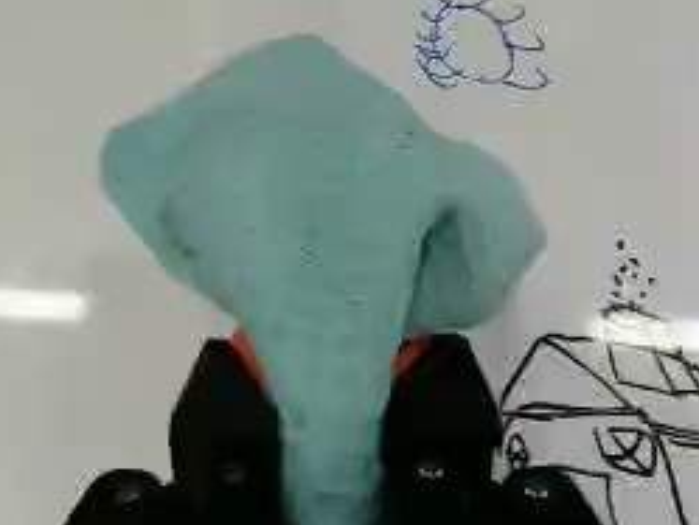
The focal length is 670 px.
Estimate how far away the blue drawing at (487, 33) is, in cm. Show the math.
True size ~ 6.6 cm
Edge pixels: (422, 33), (534, 33)
Apparent size = 534 - 422 = 112 px
Depth = focal length * true size / apparent size = 670 * 6.6 / 112 = 39.5 cm
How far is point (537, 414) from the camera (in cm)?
27.4
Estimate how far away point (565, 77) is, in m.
0.38
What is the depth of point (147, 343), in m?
0.30
